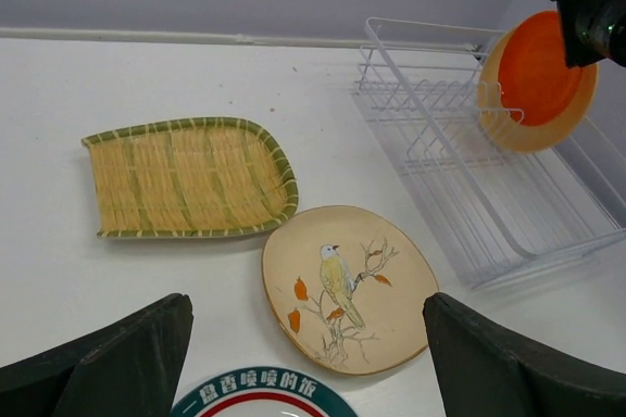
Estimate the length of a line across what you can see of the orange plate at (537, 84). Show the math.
Actual span ≈ 14.2 cm
Edges: (517, 28), (555, 117)
Span in pixels = √((555 − 517)² + (117 − 28)²) = 97 px
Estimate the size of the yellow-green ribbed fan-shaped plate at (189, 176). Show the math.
Actual span ≈ 20.3 cm
Edges: (96, 186), (291, 170)
Span in pixels = √((291 − 96)² + (186 − 170)²) = 196 px
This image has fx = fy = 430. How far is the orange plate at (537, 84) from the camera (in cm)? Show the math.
Depth = focal length × actual span / span in pixels = 430 × 14.2 / 97 = 62.9 cm
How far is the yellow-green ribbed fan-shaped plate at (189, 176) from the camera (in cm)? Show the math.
Depth = focal length × actual span / span in pixels = 430 × 20.3 / 196 = 44.5 cm
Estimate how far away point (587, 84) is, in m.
0.564
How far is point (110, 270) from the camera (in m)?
0.395
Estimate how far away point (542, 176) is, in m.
0.719
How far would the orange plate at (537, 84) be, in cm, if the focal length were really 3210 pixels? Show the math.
Depth = focal length × actual span / span in pixels = 3210 × 14.2 / 97 = 469.9 cm
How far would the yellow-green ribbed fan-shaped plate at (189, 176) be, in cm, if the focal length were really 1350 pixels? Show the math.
Depth = focal length × actual span / span in pixels = 1350 × 20.3 / 196 = 139.8 cm
